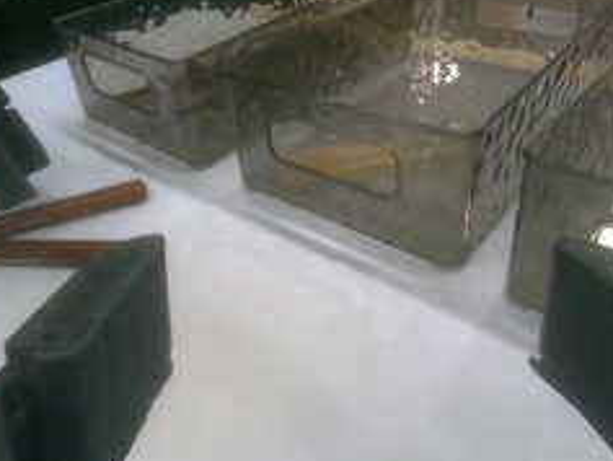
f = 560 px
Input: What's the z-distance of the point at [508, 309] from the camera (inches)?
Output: 10.2 in or so.
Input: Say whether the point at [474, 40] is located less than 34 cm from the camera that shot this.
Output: no
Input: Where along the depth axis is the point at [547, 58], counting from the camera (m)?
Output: Maybe 0.450 m.
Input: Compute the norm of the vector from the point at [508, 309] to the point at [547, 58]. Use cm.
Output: Around 27.8 cm, point to point.
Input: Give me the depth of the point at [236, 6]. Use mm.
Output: 537 mm, roughly.
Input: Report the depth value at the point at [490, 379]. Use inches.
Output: Looks like 9.0 in.
